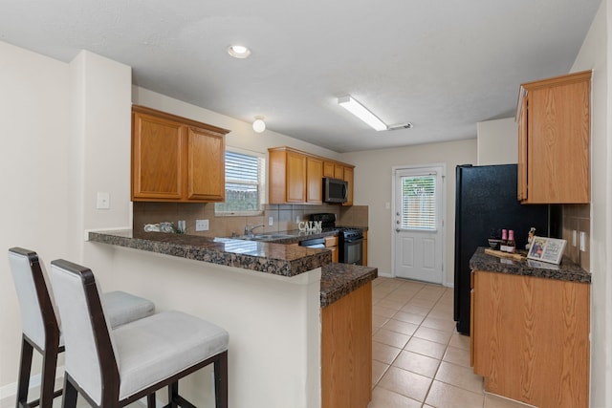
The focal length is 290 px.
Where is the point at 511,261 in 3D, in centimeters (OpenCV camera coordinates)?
(146, 41, 210)

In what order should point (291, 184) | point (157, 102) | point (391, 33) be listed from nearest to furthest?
point (391, 33), point (157, 102), point (291, 184)

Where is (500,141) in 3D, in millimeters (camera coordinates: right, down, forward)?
(2372, -758, 3588)

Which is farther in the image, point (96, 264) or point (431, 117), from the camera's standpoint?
point (431, 117)

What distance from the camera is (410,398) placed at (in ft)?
6.61

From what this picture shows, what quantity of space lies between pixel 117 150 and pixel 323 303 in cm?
199

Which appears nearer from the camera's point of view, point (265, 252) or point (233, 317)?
point (265, 252)

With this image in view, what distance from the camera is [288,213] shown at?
4715 millimetres

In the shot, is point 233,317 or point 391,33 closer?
point 233,317

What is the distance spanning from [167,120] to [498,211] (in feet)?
10.4

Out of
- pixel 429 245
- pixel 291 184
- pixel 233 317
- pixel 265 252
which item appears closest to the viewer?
pixel 265 252

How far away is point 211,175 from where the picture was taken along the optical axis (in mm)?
3023

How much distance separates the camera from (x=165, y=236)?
178cm

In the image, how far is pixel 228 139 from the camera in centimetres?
361

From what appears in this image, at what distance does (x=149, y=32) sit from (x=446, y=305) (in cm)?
430

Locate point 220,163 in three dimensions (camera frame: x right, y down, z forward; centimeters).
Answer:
(-91, -43, 313)

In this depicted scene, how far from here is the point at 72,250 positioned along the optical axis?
2215mm

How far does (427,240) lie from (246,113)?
368cm

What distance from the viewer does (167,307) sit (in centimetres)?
183

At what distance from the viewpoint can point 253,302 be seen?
142cm

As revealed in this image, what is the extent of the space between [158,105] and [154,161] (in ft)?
2.32

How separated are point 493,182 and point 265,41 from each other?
240 cm

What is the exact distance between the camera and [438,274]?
500 centimetres
